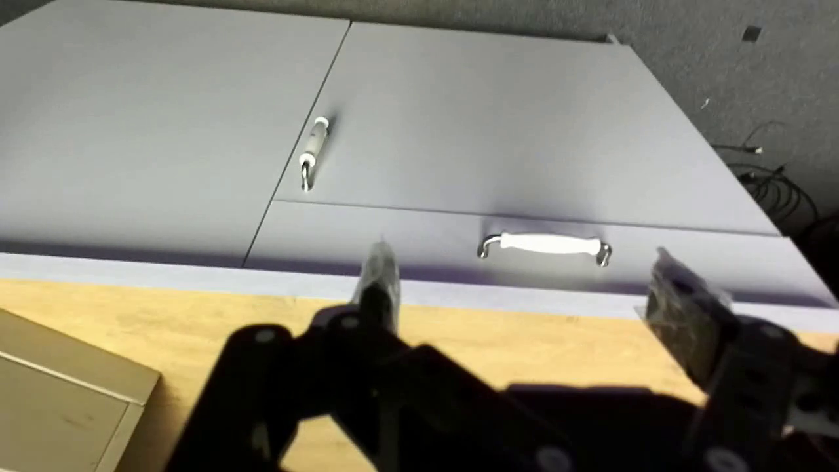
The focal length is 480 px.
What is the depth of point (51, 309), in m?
0.410
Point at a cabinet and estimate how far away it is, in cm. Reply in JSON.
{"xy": [59, 413], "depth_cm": 40.7}
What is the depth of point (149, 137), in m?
0.573
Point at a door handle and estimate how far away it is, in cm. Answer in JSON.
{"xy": [314, 145], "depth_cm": 55.1}
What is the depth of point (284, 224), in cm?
48.1
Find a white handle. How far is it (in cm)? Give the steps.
Pixel: (550, 242)
Endpoints: (480, 243), (611, 253)
Size in the image = √((611 - 480)² + (253 - 243)²) = 131 px
Actual size ≈ 12.8 cm
Distance from the camera = focal length · actual size / size in the image = 480 · 12.8 / 131 = 46.9 cm
